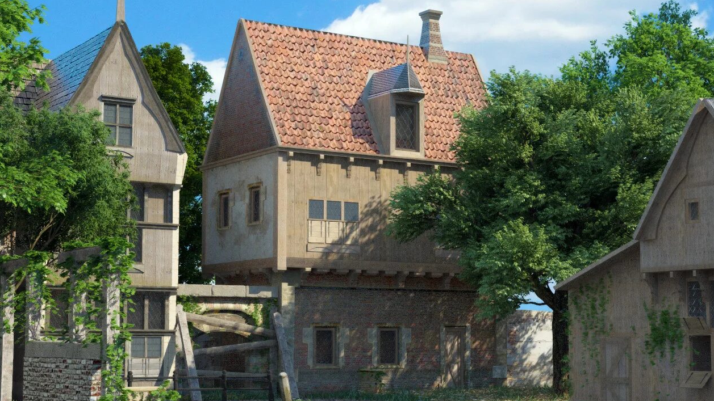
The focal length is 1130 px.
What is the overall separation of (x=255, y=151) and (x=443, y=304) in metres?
8.07

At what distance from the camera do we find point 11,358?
20983 millimetres

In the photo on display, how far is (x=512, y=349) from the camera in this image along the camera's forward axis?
125ft

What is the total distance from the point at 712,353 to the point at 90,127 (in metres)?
15.3

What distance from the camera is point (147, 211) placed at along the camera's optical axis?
30.7 metres

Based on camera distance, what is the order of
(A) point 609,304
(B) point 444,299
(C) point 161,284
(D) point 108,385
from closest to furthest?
(D) point 108,385, (A) point 609,304, (C) point 161,284, (B) point 444,299

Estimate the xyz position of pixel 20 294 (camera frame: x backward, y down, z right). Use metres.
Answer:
(-19.87, 1.64, -5.88)

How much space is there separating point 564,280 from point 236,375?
8.51 m

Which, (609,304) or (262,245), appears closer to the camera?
(609,304)

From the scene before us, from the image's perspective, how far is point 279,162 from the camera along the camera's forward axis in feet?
110

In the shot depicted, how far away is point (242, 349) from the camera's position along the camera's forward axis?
3213cm

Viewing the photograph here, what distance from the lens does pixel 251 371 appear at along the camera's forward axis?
33.0m

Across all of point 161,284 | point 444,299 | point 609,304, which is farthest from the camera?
point 444,299

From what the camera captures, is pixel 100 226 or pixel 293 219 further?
pixel 293 219

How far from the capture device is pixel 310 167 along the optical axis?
34.2 meters

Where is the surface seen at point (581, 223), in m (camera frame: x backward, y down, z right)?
(-31.86, 0.66, 6.34)

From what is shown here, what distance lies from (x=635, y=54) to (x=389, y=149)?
609 inches

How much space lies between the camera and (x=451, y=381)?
120 feet

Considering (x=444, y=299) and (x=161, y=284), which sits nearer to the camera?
(x=161, y=284)

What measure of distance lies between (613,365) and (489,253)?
5942 mm

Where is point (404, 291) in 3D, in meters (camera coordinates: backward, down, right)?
(-36.10, 2.92, 1.53)

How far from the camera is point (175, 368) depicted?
30.9m

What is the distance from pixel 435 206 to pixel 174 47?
47.9 ft
